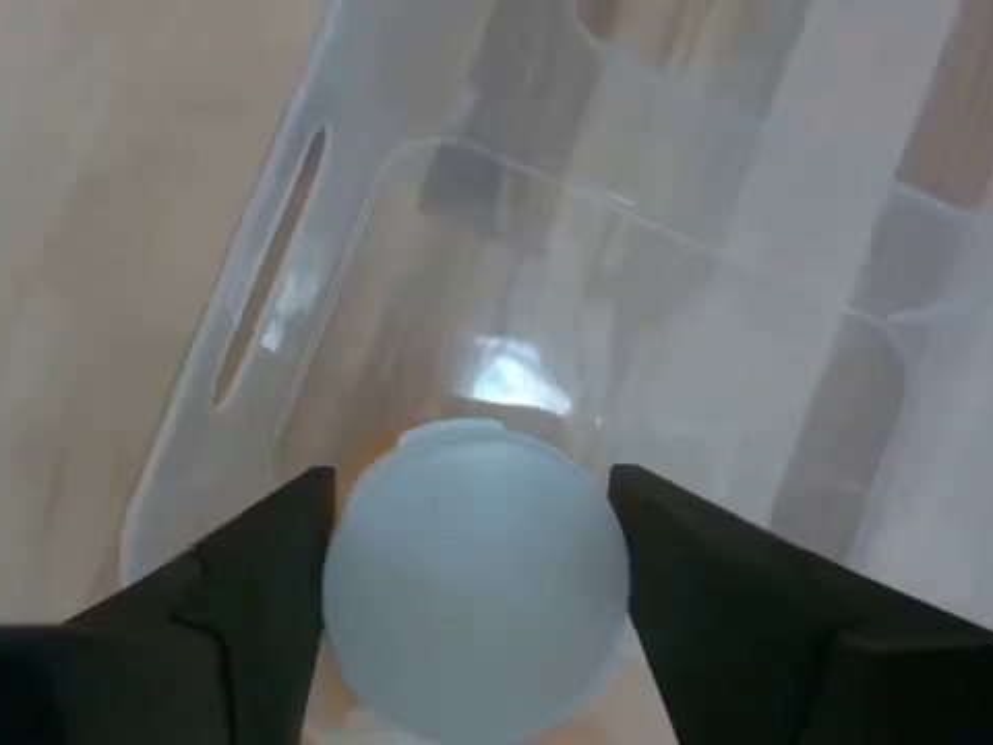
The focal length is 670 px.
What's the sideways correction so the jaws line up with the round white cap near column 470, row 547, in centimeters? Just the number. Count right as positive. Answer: -0.2
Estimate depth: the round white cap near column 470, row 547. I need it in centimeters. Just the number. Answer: 9.3
